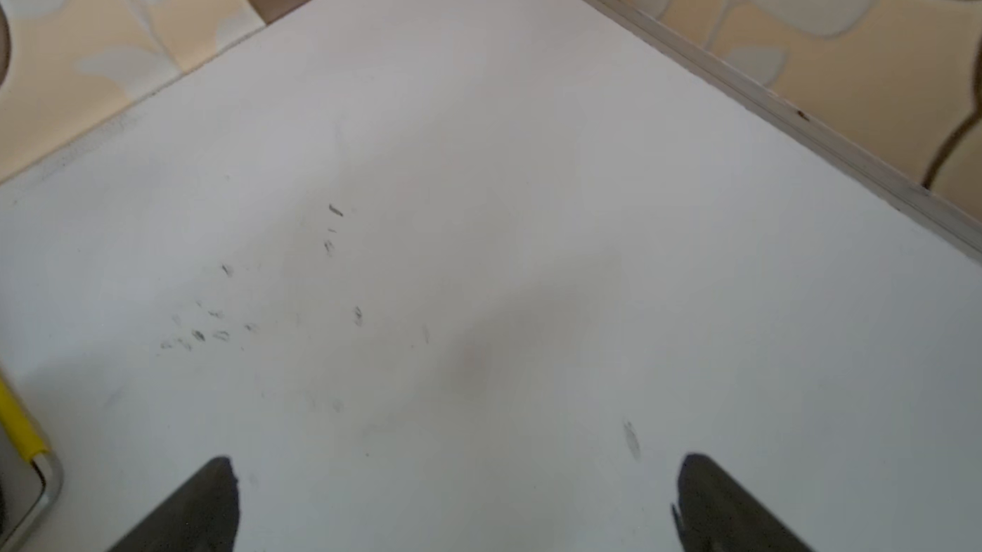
the yellow-handled hex key from gripper fingertips: 26.6 cm
